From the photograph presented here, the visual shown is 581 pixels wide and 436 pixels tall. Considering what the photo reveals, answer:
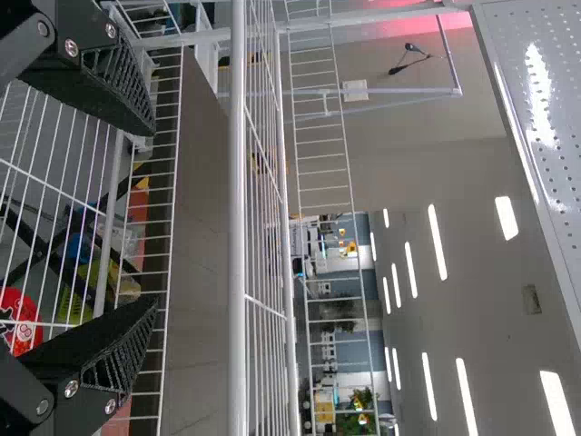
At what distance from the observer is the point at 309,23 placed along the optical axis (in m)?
0.629
